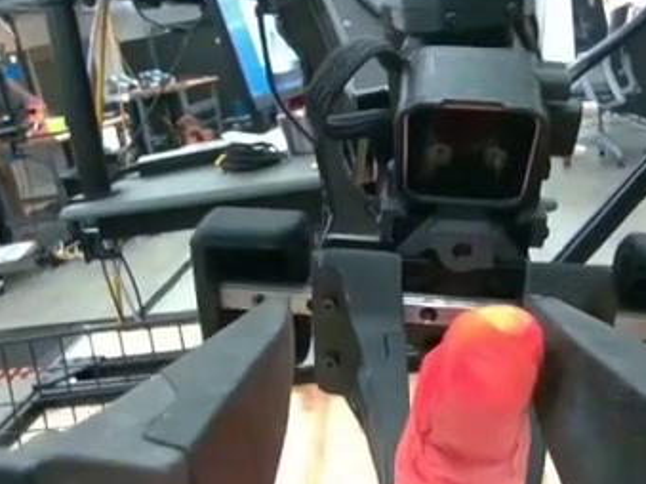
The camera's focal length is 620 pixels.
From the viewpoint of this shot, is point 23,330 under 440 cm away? Yes.
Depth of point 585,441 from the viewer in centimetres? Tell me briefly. I'd estimate 8 cm.
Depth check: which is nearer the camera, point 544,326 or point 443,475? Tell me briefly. It looks like point 544,326 is nearer.
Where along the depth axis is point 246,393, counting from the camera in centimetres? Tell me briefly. Estimated at 7 cm.
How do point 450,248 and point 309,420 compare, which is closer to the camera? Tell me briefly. Point 450,248 is in front.
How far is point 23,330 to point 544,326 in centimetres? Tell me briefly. About 358 cm.
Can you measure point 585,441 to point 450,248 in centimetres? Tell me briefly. roughly 13 cm
